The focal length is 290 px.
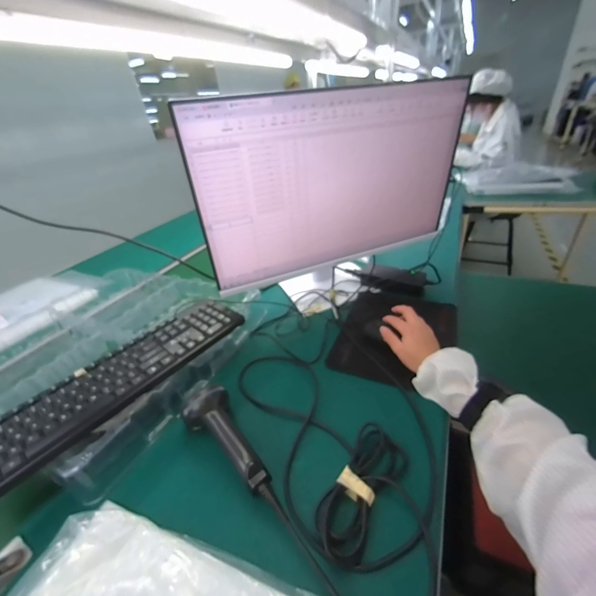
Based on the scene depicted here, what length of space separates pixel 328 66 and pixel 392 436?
6.590 feet

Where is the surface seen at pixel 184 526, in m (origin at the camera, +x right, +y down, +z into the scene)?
(-0.147, 0.297, 0.376)

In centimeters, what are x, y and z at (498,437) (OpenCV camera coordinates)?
(24.0, 16.7, 34.6)

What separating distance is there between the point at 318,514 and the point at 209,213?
0.442 metres

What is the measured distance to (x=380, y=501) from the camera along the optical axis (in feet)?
1.091

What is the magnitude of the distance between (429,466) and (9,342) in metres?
0.892

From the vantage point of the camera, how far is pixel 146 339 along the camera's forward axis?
50.2cm

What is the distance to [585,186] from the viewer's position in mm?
1167

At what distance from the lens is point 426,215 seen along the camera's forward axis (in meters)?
0.683

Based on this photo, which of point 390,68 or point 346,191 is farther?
point 390,68

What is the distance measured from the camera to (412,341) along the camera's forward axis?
47.2 centimetres

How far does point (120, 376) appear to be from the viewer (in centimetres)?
43.7

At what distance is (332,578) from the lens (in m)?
0.281

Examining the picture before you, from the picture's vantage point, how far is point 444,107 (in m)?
0.560

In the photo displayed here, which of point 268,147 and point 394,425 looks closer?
point 394,425

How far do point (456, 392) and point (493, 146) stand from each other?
5.883 ft

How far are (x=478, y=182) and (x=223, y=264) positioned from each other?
4.435 ft

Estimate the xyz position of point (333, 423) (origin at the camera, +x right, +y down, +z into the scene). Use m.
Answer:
(0.052, 0.183, 0.423)

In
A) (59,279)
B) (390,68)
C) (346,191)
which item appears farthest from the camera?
(390,68)

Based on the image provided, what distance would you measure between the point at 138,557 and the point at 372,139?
693 millimetres

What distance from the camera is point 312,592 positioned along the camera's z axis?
0.275 meters

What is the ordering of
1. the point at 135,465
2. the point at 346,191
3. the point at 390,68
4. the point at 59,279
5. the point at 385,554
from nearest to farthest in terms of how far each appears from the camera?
the point at 385,554 → the point at 135,465 → the point at 346,191 → the point at 59,279 → the point at 390,68

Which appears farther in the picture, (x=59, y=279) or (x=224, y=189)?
(x=59, y=279)
